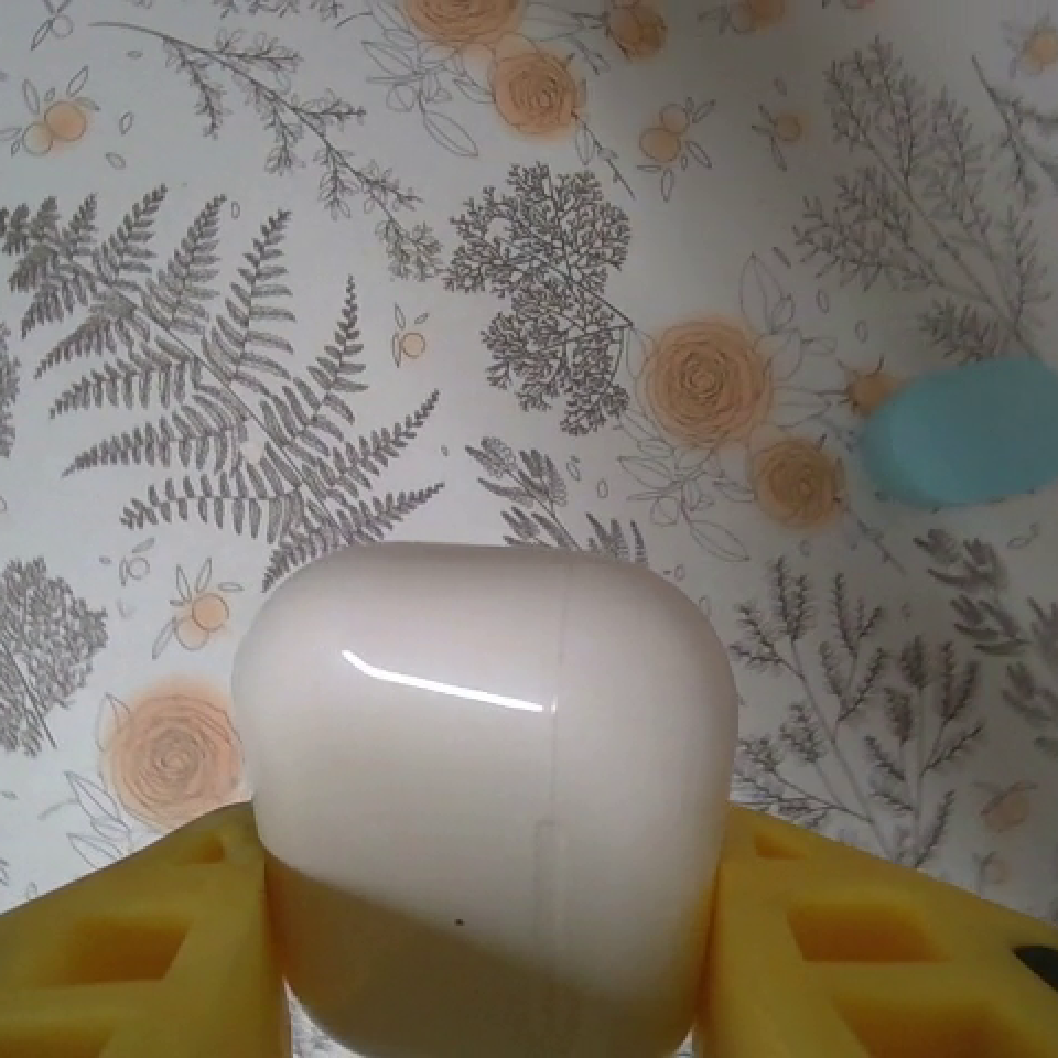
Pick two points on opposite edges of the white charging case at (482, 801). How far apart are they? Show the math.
True size ≈ 4.1 cm
Edges: (254, 801), (726, 801)
Size in the image = 726 − 254 = 472 px
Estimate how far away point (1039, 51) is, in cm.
28.4
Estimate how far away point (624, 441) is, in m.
0.26
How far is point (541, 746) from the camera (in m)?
0.07
